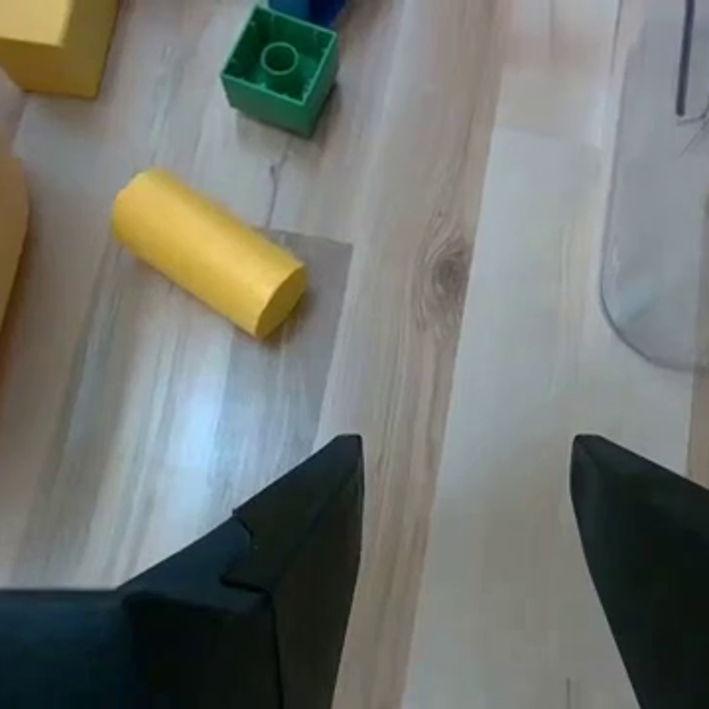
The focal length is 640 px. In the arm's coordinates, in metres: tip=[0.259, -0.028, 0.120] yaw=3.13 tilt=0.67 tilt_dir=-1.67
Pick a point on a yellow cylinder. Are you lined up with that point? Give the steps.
Yellow cylinder: pixel (207, 251)
Going straight down, the gripper lands at: (415, 522)
Gap right in the image ≈ -0.069 m
Gap up in the image ≈ 0.082 m
Image right, in the arm's axes = (cos(yaw), sin(yaw)) = (cos(3.13), sin(3.13)) = (-1.000, 0.012)
Image up, in the arm's axes = (-sin(yaw), cos(yaw)) = (-0.012, -1.000)
Move = gap right × image right + gap up × image up = -0.069 × (-1.000, 0.012) + 0.082 × (-0.012, -1.000) = (0.068, -0.083) m
New position = tip + move = (0.259, -0.028) + (0.068, -0.083) = (0.327, -0.111) m
Length of the move = √(0.068² + (-0.083)²) = 0.107 m
Lined up (within 0.02 m)? 0.107 ≥ 0.02, so no
